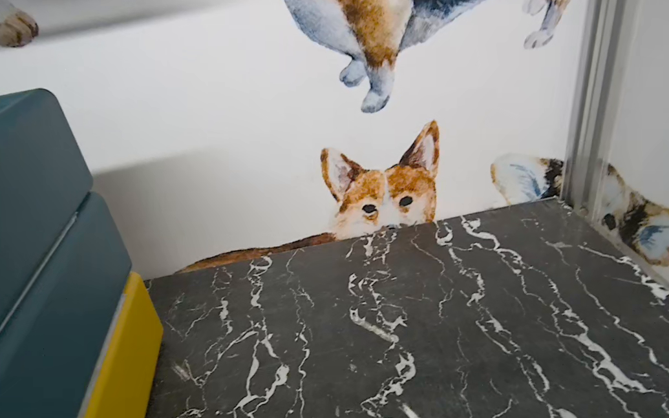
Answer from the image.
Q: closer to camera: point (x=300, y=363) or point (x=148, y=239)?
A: point (x=300, y=363)
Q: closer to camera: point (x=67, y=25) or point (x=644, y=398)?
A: point (x=644, y=398)
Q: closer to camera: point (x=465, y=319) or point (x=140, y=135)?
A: point (x=465, y=319)
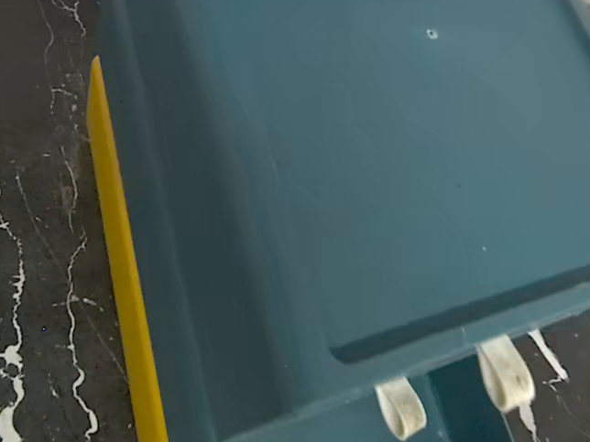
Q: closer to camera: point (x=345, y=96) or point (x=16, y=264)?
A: point (x=345, y=96)
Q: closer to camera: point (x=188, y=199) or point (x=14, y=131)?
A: point (x=188, y=199)
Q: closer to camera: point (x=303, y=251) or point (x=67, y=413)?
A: point (x=303, y=251)
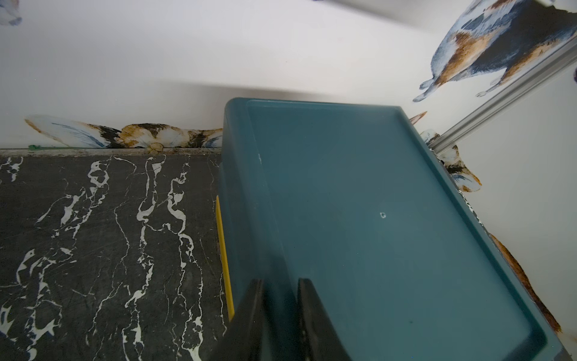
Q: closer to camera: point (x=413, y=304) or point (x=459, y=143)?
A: point (x=413, y=304)
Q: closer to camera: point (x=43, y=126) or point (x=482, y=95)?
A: point (x=43, y=126)
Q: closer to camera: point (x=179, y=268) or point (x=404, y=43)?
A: point (x=179, y=268)
